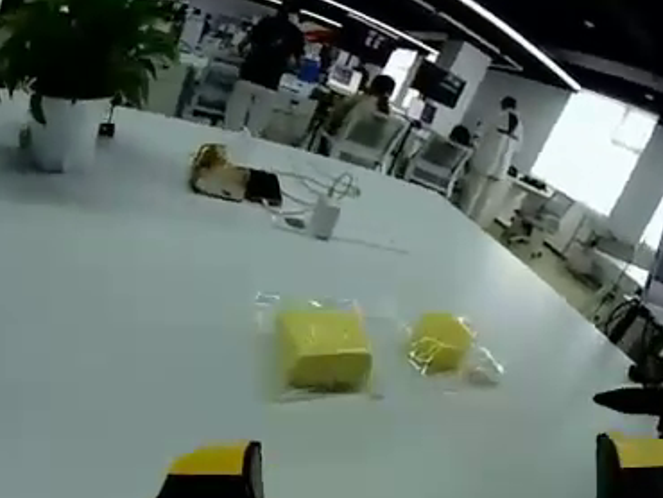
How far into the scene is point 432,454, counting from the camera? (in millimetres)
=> Somewhere near 315mm.
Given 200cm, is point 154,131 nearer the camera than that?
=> yes
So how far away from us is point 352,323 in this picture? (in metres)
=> Point 352,323 sits about 0.403m away.
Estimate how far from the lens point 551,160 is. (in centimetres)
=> The depth is 512.2cm.
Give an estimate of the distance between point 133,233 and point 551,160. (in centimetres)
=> Somewhere around 608.0cm.
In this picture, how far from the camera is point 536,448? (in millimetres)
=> The camera is 346mm from point 536,448.
